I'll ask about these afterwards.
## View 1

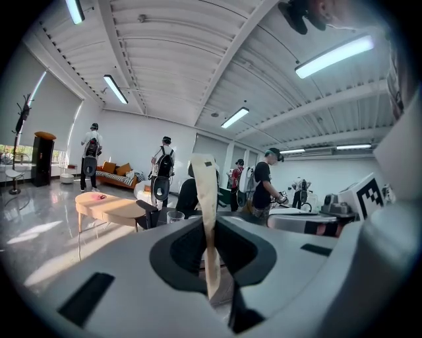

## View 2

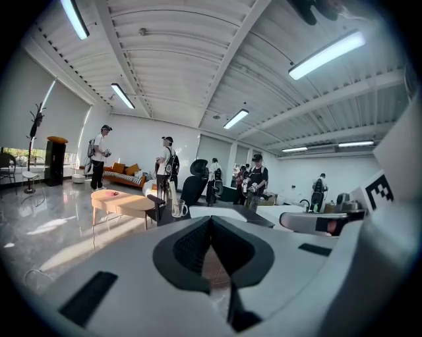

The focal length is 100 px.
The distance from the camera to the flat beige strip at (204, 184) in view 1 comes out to 0.10 metres.
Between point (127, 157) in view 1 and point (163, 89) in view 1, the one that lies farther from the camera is point (127, 157) in view 1.
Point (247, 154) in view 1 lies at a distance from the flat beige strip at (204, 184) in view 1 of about 5.12 metres.
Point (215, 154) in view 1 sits 4.28 metres from the camera.
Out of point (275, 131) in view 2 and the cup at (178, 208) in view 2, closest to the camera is the cup at (178, 208) in view 2.
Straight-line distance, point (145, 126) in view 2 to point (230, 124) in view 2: 3.28 metres.
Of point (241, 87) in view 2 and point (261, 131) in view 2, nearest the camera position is point (241, 87) in view 2.
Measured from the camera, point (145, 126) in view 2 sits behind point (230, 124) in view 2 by 0.49 metres.
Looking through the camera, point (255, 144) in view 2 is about 4.71 metres away.
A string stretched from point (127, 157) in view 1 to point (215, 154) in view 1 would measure 3.44 metres.
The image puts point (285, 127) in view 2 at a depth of 2.71 metres.
